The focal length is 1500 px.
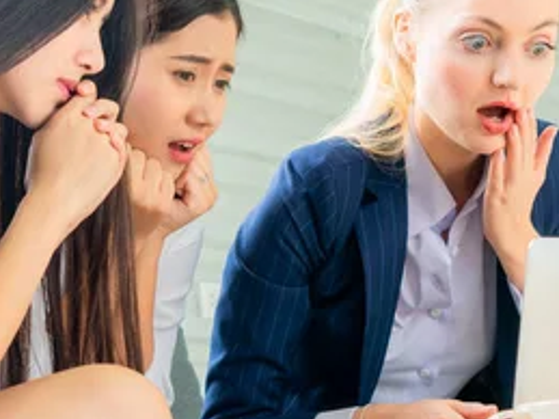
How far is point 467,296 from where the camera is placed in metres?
1.77

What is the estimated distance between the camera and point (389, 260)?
1739 mm

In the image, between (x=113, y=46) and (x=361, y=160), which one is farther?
(x=361, y=160)

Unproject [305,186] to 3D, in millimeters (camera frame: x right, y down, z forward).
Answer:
(30, -27, 1759)

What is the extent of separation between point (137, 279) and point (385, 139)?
0.38 metres

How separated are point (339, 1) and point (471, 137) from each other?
155cm

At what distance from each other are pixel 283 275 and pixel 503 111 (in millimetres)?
330

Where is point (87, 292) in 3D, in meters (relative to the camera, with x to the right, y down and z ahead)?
(-0.19, 0.08, 1.47)

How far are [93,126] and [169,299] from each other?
545 mm

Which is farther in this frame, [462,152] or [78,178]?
[462,152]

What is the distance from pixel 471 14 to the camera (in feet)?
5.91

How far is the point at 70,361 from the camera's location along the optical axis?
1.49 m

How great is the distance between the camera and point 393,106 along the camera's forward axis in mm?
1903

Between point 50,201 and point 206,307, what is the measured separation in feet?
5.33

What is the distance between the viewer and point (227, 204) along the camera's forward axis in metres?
2.99

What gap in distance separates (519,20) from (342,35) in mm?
1505

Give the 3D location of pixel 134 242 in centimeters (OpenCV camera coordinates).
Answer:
(-16, 4, 161)

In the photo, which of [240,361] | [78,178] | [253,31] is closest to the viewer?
[78,178]

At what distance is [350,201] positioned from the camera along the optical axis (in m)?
1.75

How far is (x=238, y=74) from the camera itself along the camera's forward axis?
3014 millimetres

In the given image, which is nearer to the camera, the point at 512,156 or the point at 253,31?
the point at 512,156

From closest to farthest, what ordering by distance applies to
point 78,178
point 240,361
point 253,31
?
point 78,178 < point 240,361 < point 253,31

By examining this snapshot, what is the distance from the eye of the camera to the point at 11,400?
1177 millimetres
